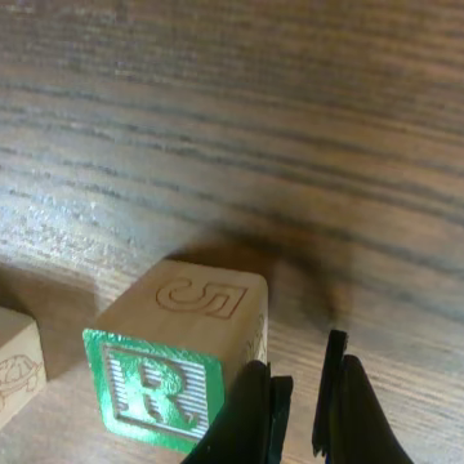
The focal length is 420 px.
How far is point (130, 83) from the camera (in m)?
0.09
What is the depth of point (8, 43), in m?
0.09
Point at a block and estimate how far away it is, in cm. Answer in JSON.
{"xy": [178, 334], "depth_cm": 8.6}
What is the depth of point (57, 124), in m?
0.10
